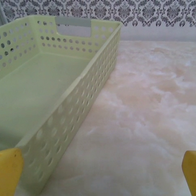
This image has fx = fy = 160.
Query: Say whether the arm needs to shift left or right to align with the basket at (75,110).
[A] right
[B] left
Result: [B]
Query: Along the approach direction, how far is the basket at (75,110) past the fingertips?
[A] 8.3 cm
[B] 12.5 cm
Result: [A]
